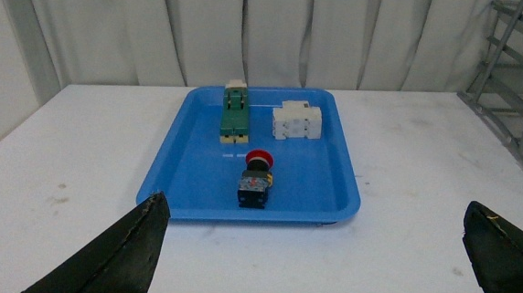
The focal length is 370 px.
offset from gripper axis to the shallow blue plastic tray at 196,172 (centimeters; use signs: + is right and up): (-12.3, -25.3)
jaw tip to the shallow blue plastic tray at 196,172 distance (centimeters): 43.9
